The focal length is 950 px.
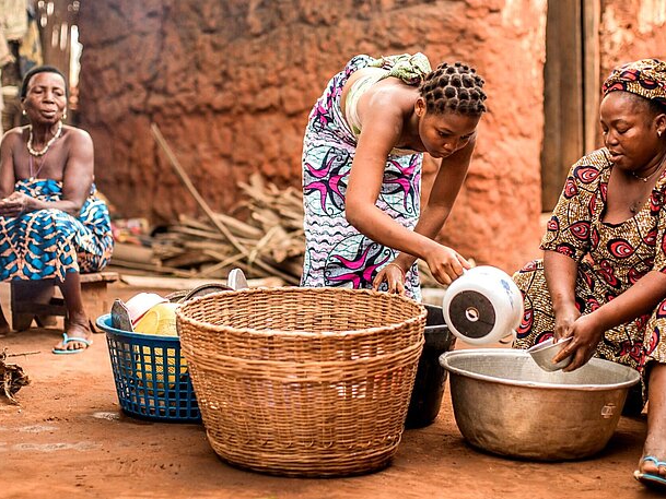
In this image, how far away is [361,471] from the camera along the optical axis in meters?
2.78

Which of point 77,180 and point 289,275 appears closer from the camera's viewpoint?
point 77,180

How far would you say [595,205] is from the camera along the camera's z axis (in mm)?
3288

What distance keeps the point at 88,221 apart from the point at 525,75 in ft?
9.75

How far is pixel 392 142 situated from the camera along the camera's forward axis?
300 cm

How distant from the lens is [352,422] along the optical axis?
2.69 m

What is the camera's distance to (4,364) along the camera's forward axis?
3604 mm

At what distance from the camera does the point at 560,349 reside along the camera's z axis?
304cm

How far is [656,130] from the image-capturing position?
3.05 meters

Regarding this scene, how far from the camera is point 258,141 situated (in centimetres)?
691

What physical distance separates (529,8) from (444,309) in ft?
12.4

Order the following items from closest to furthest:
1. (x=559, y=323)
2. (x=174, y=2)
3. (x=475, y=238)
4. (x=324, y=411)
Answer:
(x=324, y=411)
(x=559, y=323)
(x=475, y=238)
(x=174, y=2)

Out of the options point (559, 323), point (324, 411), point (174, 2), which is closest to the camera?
point (324, 411)

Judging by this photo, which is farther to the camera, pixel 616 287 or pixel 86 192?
pixel 86 192

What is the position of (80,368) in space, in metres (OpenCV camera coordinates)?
(-1.11, 0.53, 4.22)

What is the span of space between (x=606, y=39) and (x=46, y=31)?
4.52m

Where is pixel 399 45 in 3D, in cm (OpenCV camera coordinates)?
(43, -132, 616)

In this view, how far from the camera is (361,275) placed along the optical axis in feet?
11.5

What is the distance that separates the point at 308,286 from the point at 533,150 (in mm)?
3203

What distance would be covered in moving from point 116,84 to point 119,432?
493 cm

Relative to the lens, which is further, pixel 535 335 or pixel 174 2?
pixel 174 2

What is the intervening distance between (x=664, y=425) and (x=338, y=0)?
14.2 ft

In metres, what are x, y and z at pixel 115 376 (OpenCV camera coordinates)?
(-0.78, 0.45, 3.41)
